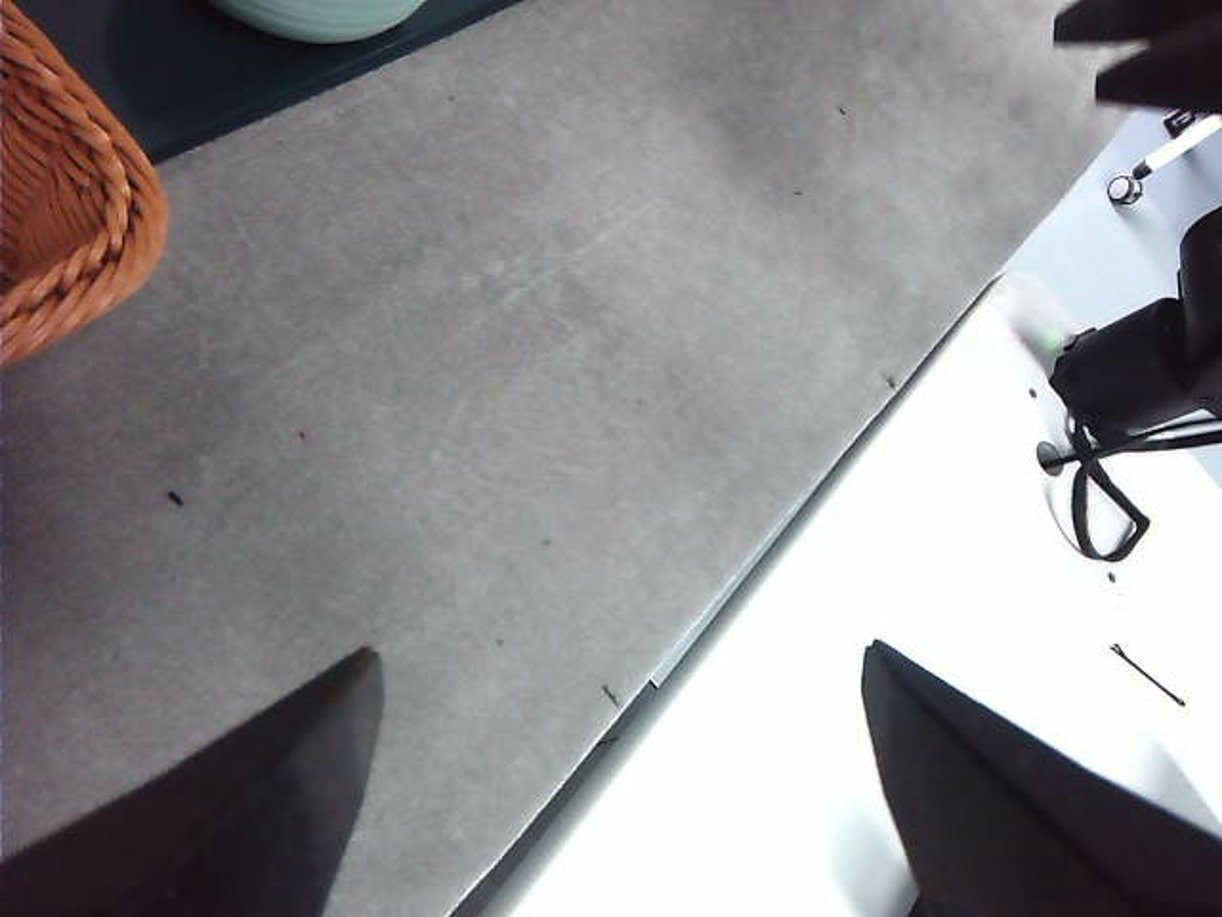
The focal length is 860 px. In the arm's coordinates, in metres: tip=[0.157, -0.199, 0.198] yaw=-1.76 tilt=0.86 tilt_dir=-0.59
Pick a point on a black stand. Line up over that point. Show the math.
Black stand: pixel (1125, 383)
Going straight down, the gripper lands at: (395, 769)
Error right in the picture ≈ 0.343 m
Error up in the picture ≈ 0.193 m
Picture right, in the arm's axes = (cos(yaw), sin(yaw)) = (cos(-1.76), sin(-1.76)) = (-0.188, -0.982)
Picture up, in the arm's axes = (-sin(yaw), cos(yaw)) = (0.982, -0.188)
Move = error right * picture right + error up * picture up = 0.343 * (-0.188, -0.982) + 0.193 * (0.982, -0.188) = (0.125, -0.373) m
Goal = tip + move = (0.157, -0.199) + (0.125, -0.373) = (0.282, -0.572) m
Distance to move = sqrt(0.125^2 + (-0.373)^2) = 0.393 m
Lined up to begin with (within 0.02 m)? 0.393 >= 0.02, so no
